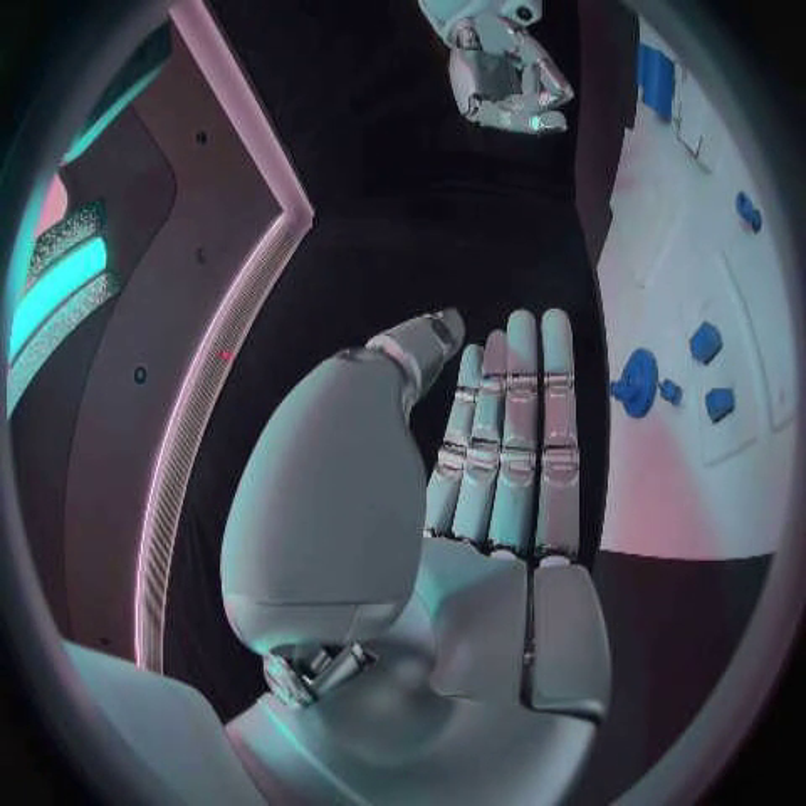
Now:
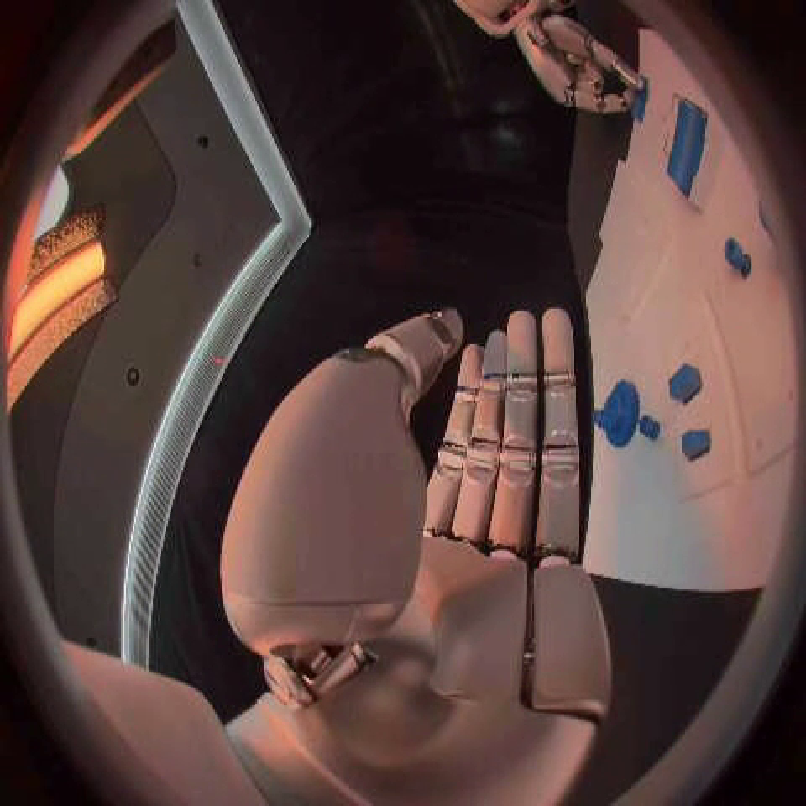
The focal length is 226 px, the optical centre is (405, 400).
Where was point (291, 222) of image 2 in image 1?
[293, 212]
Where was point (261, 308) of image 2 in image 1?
[265, 300]
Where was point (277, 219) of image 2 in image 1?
[280, 210]
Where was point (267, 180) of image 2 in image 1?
[268, 173]
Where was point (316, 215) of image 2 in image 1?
[318, 205]
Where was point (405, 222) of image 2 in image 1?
[409, 206]
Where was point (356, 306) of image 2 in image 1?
[362, 292]
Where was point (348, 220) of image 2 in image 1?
[351, 208]
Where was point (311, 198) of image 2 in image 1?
[312, 189]
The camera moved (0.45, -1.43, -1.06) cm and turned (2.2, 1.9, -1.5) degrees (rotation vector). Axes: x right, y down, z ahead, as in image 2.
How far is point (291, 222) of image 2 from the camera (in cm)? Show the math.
Same point in image 1: (293, 212)
Lens distortion: too large to triangulate
Depth: about 129.6 cm
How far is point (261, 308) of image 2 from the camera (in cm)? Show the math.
Same point in image 1: (265, 300)
Lens distortion: too large to triangulate
Depth: about 125.9 cm
